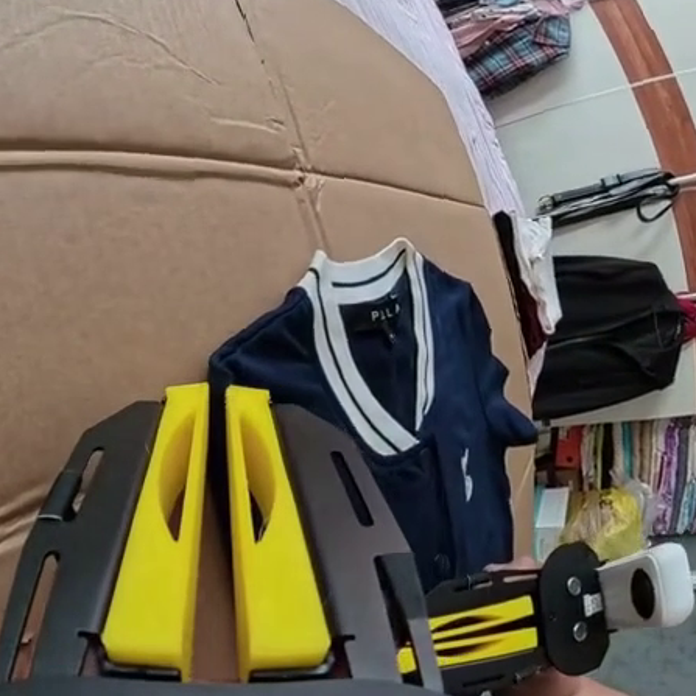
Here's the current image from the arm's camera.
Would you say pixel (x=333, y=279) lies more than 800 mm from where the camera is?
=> No.
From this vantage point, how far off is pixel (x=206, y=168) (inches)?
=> 11.8 in.
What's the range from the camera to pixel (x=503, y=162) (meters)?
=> 1.889 m.
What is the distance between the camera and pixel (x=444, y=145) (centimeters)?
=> 96.1 cm.
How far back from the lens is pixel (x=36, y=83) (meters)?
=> 0.188 m.
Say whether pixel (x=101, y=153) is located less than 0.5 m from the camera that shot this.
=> Yes.
